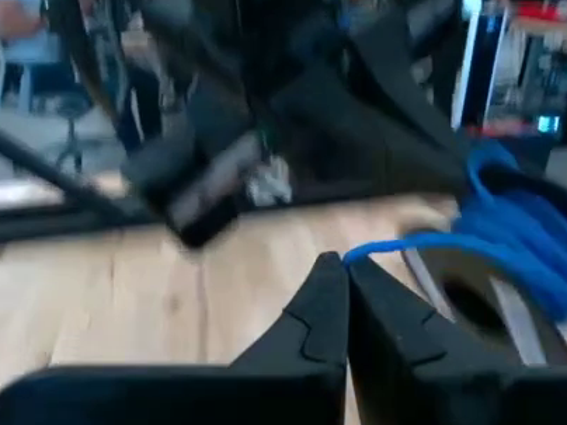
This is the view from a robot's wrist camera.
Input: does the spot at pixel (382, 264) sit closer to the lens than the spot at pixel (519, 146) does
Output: yes
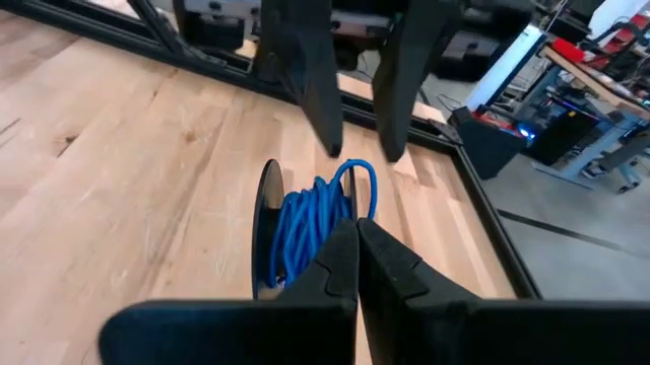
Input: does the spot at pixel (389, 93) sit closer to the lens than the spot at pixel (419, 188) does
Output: yes
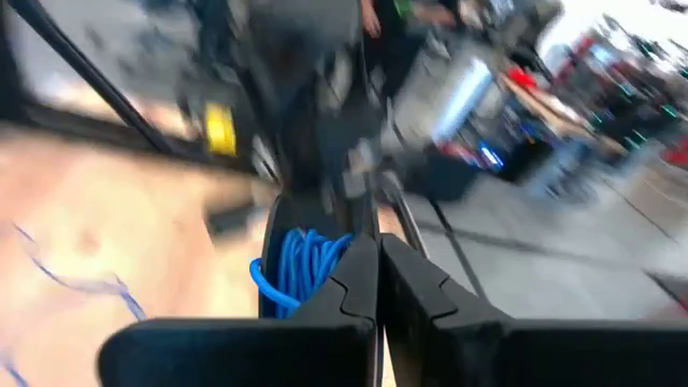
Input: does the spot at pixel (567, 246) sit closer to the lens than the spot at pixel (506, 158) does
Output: yes
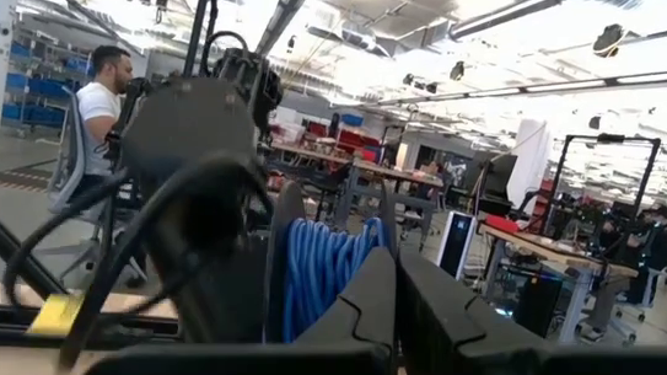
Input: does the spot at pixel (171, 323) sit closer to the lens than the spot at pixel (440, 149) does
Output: yes
